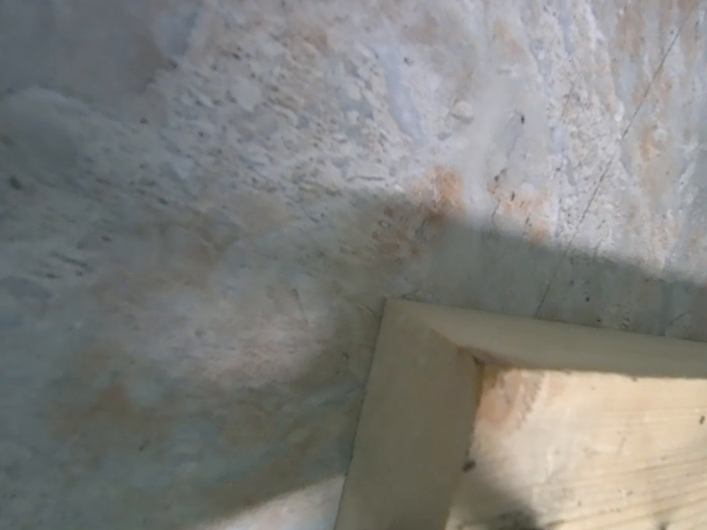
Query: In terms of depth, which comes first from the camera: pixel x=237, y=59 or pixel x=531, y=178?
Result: The closer one is pixel x=237, y=59.
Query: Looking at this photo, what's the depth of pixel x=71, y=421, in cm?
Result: 8.3cm from the camera.
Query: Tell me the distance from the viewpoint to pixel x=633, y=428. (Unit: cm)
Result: Close to 8.7cm.
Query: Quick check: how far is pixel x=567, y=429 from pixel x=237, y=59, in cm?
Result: It comes to 8.3cm.
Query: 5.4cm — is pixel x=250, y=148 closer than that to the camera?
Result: no
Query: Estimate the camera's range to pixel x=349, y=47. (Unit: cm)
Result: Pixel x=349, y=47 sits about 8.5cm away.
